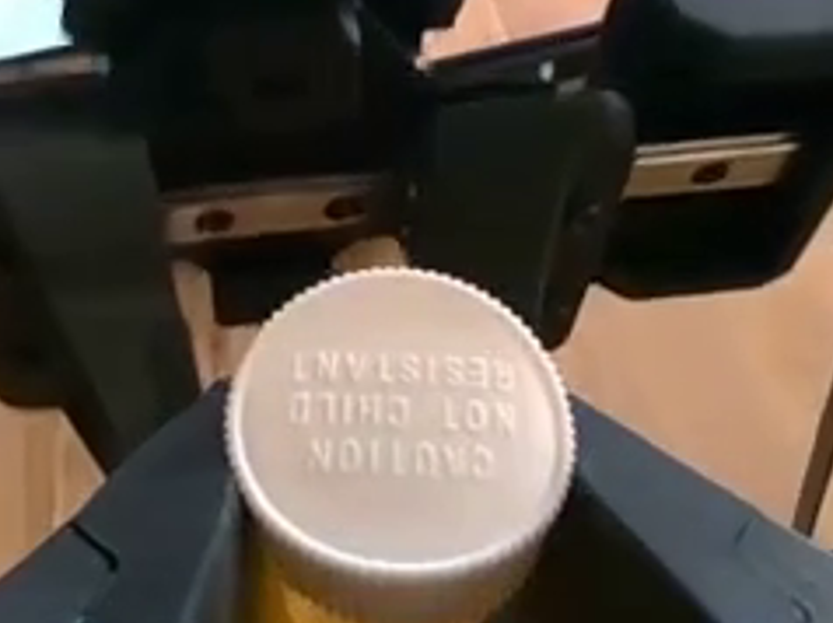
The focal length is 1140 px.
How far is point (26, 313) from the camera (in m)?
0.147
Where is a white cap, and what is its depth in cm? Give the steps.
Location: (404, 442)
Opposite edges: (318, 600), (474, 287)
Apparent span = sqrt((474 - 318)^2 + (600 - 287)^2) = 350 px
Actual span ≈ 2.7 cm
Distance = focal length * actual span / apparent span = 1140 * 2.7 / 350 = 8.8 cm
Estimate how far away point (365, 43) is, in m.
0.155
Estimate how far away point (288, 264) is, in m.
0.176
